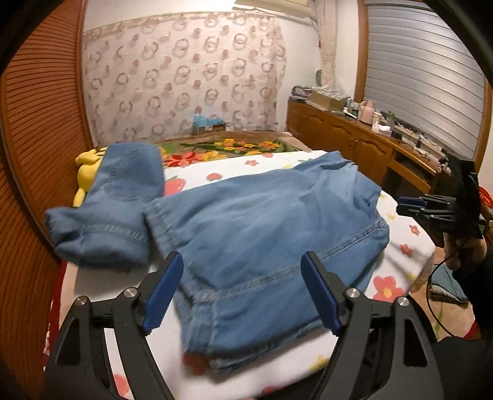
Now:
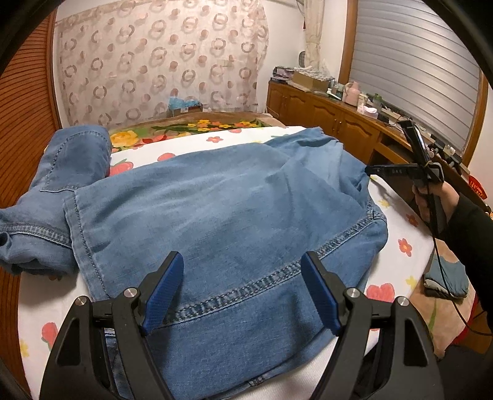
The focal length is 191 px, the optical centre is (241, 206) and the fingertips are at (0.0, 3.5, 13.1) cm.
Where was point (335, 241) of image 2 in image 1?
[349, 241]
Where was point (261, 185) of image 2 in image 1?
[297, 202]
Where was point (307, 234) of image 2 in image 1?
[332, 235]
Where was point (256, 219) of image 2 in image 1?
[296, 225]
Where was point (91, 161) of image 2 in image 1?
[155, 176]
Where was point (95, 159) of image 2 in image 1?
[158, 174]
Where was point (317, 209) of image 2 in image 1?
[337, 219]
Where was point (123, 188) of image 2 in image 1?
[198, 200]
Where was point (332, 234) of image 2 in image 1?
[348, 236]
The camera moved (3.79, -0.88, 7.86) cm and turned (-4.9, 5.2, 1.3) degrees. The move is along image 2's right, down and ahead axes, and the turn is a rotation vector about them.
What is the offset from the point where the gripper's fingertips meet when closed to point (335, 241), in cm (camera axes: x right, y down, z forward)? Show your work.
In image 1: (349, 241)
Lens distortion: too large to triangulate
Depth by eye ≈ 16.3 cm
Right of the camera ≈ 8.9 cm
Down from the camera ≈ 3.3 cm
Offset = (right, down, depth) - fingertips = (8.9, 3.3, 16.3) - (0.0, 3.5, 13.1) = (8.9, -0.2, 3.2) cm
If I closed now, would that point be between the fingertips? no
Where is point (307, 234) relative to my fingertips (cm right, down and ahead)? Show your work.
In image 1: (332, 235)
Lens distortion: too large to triangulate
Depth by eye ≈ 16.5 cm
Right of the camera ≈ 6.0 cm
Down from the camera ≈ 2.5 cm
Offset = (right, down, depth) - fingertips = (6.0, 2.5, 16.5) - (0.0, 3.5, 13.1) = (6.0, -1.0, 3.4) cm
If I closed now, would that point be between the fingertips? no
